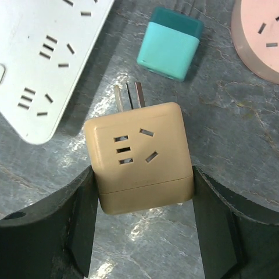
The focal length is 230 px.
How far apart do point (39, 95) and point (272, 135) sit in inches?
7.72

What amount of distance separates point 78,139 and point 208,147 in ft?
0.396

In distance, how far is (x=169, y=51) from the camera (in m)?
0.171

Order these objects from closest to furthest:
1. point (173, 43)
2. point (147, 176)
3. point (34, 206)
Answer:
point (34, 206) < point (147, 176) < point (173, 43)

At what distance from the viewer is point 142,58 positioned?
0.174 meters

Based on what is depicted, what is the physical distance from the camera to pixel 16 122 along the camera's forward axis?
0.612 feet

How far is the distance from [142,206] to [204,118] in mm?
105

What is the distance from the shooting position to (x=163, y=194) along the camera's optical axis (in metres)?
0.125

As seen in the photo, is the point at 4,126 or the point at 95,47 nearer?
the point at 95,47

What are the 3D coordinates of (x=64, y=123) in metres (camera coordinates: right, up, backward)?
(-0.071, 0.015, -0.219)

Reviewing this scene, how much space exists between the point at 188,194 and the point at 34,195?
172mm

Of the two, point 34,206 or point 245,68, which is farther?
point 245,68

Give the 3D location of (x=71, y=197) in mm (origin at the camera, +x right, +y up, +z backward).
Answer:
(-28, -24, -97)

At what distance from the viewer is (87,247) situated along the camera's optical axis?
116 mm

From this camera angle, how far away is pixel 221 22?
186 millimetres

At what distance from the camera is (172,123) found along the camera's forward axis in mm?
123

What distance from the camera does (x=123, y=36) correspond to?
20.1 centimetres
